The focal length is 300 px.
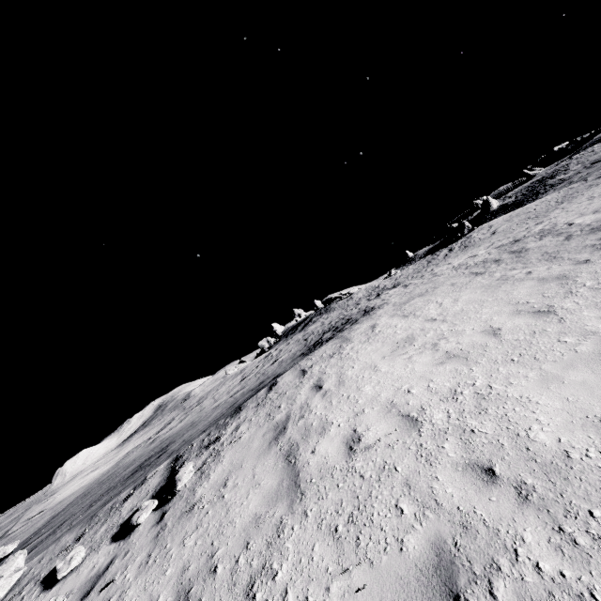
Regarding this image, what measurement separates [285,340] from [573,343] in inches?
1406

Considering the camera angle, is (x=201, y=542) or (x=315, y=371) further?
(x=315, y=371)

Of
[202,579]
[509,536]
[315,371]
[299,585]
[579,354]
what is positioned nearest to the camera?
[509,536]

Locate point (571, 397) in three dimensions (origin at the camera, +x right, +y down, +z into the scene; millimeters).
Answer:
(3624, 1300, 4020)

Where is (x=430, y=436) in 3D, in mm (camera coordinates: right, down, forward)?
(1934, 2018, 4469)

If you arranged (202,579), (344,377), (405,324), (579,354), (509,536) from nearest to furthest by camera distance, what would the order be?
(509,536)
(202,579)
(579,354)
(344,377)
(405,324)

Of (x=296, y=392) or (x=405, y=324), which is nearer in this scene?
(x=296, y=392)

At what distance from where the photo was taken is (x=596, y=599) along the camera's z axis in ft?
7.50

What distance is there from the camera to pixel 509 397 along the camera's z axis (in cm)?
453

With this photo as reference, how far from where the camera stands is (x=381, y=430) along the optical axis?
5.07 meters

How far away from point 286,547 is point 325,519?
0.60 metres

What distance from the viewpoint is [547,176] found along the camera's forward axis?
52500 millimetres

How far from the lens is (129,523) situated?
582 centimetres

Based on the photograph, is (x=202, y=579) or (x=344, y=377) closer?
(x=202, y=579)

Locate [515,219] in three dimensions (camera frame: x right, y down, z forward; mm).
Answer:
(18454, -6986, 25844)

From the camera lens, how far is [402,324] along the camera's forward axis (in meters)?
9.63

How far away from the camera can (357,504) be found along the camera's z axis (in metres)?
4.01

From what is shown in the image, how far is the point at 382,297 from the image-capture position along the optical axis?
21641 mm

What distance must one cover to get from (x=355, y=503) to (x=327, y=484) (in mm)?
636

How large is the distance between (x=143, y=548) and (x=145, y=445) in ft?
53.9

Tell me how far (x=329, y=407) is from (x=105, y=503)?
6.78 meters

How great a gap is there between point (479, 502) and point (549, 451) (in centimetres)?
104

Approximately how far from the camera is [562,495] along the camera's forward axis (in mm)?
2998
